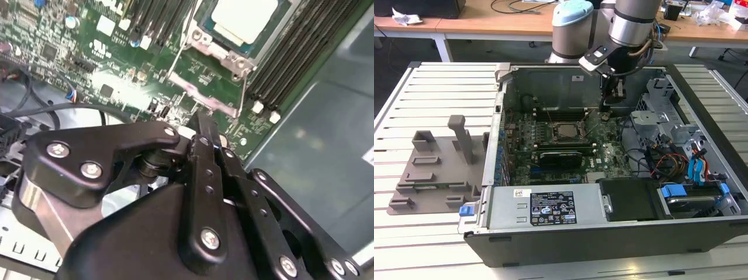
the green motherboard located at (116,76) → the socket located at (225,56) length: 4.1 inches
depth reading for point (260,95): 8.8 inches
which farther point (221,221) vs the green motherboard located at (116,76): the green motherboard located at (116,76)
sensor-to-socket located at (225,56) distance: 8.1 inches
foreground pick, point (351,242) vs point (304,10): point (351,242)
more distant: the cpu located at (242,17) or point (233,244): the cpu located at (242,17)
